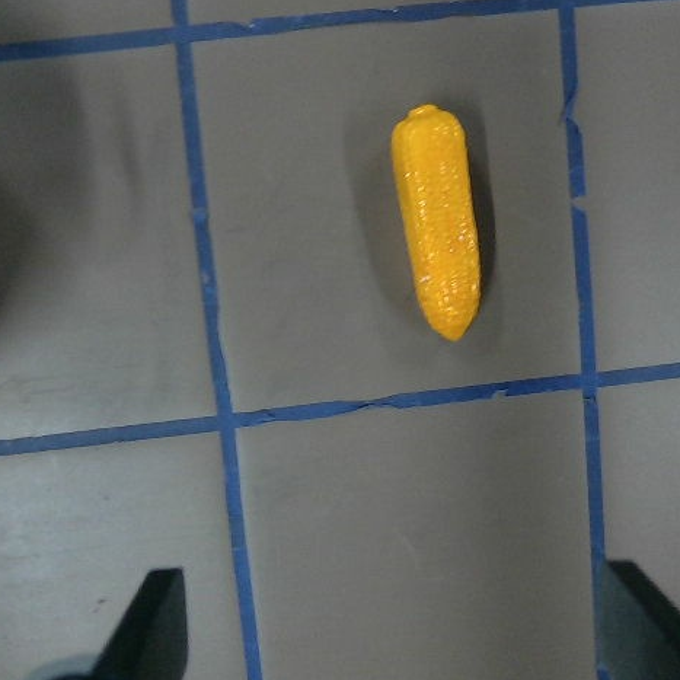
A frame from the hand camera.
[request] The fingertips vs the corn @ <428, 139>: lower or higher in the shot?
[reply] In the shot, the fingertips appear lower than the corn @ <428, 139>.
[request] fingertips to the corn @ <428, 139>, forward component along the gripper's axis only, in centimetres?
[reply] Still 23.1 cm.
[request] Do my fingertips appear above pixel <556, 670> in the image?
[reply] Yes.
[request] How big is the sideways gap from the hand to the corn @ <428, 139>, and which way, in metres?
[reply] About 0.039 m to the right.
